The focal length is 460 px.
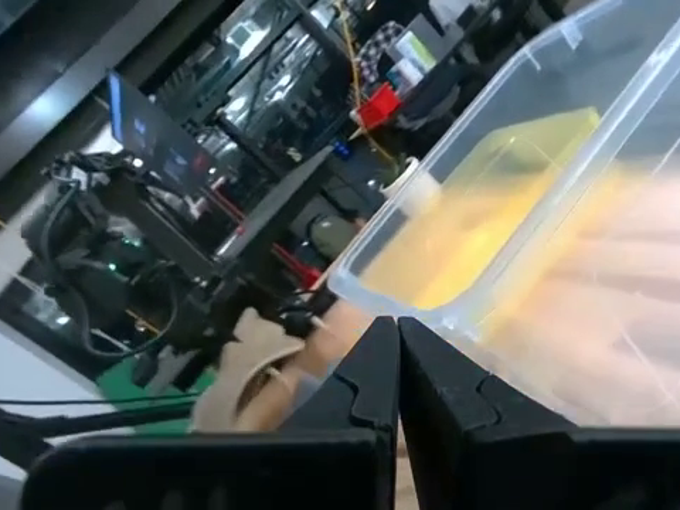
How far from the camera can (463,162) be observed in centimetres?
38.1

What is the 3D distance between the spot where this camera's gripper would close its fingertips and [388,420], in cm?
4.9

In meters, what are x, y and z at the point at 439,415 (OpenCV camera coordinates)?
(0.015, 0.024, 0.069)

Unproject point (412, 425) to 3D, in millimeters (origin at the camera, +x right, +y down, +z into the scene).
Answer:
(14, 32, 86)

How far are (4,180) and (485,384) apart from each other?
4258mm

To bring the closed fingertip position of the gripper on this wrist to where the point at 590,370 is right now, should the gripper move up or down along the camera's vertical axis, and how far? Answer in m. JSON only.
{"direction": "down", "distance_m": 0.054}

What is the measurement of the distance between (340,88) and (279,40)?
691mm

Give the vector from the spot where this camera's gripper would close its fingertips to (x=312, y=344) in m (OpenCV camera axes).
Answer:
(-0.056, 0.118, 0.592)

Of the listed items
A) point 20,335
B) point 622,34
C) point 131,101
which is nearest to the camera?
point 622,34

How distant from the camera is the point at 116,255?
1.625 feet

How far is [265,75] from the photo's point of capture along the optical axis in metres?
3.894

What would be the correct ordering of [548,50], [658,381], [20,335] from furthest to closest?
[20,335] > [548,50] > [658,381]

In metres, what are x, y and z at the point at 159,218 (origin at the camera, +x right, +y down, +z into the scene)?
(-0.276, -0.055, 0.713)

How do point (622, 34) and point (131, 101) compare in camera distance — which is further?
point (131, 101)

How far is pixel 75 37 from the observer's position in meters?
3.493

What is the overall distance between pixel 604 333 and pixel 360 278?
0.542 feet

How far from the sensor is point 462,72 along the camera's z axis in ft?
11.980

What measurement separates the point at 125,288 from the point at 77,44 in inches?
152.08

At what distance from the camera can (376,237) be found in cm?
34.0

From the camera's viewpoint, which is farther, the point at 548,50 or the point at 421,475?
the point at 548,50

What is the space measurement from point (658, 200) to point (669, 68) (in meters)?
0.178

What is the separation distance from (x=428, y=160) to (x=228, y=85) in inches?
153.39

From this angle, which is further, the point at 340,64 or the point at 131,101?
the point at 340,64

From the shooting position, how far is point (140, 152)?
1.451m

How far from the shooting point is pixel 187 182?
138.2 cm

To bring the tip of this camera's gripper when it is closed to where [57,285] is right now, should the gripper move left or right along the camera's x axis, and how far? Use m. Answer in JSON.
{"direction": "left", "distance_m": 0.282}

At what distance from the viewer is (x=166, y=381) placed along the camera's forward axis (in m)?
1.182
